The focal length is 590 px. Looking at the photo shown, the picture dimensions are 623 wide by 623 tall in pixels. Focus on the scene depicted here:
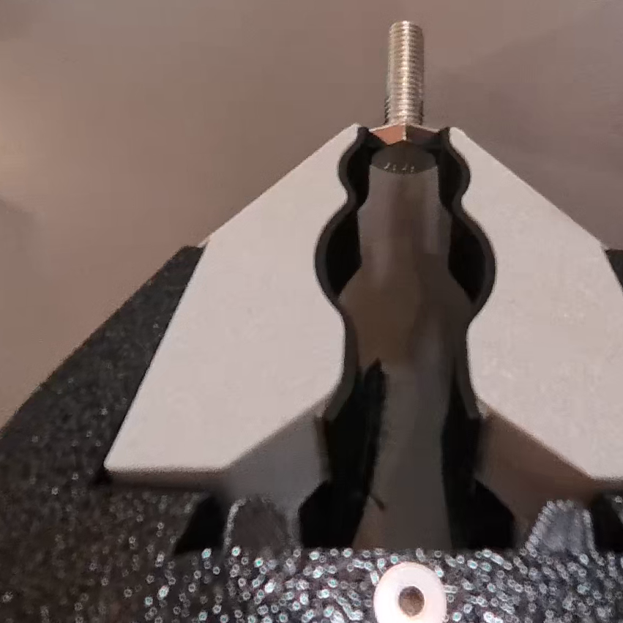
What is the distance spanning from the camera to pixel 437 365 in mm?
147

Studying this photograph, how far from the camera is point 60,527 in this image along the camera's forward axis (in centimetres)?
6.9

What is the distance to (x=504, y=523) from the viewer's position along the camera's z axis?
0.133 metres

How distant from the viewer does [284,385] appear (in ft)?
0.254

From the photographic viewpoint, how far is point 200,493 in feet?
0.229

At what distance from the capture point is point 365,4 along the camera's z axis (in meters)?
0.179

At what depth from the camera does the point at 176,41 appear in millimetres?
219

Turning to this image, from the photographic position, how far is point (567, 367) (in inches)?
2.91
